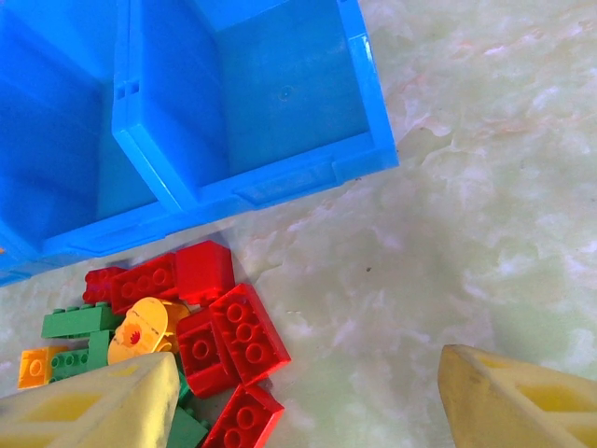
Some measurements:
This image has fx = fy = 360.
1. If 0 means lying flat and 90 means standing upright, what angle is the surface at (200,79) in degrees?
about 89°
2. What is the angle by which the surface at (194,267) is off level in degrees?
about 3°
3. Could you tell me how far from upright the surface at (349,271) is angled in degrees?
about 90°
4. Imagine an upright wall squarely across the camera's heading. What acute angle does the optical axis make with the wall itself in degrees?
about 26°
